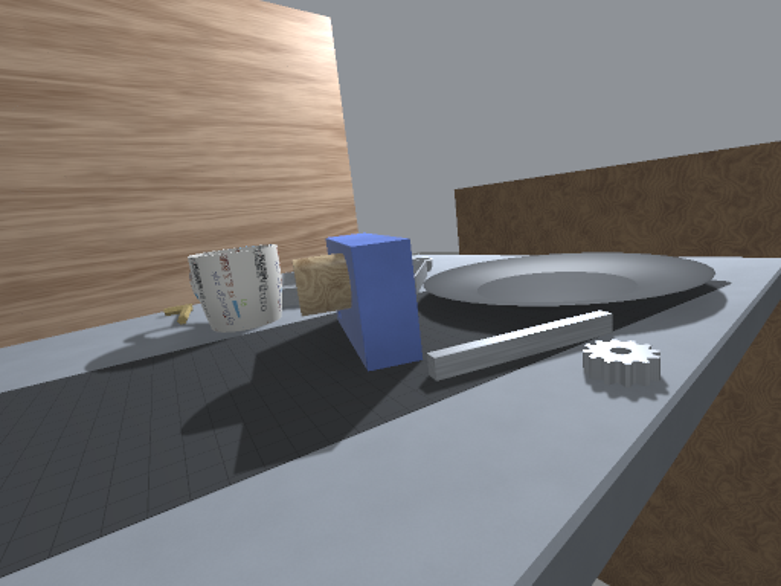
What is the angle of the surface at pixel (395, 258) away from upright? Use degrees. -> roughly 0 degrees
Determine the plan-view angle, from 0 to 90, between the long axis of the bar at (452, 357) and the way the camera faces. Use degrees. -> roughly 71 degrees
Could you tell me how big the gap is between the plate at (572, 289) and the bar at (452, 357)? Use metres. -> roughly 0.005 m
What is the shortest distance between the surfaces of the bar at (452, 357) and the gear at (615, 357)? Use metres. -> roughly 0.025 m
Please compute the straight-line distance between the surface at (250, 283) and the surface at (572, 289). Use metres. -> roughly 0.277 m
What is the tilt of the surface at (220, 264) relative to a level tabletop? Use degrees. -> roughly 89 degrees
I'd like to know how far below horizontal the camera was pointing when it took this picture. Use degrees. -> roughly 12 degrees
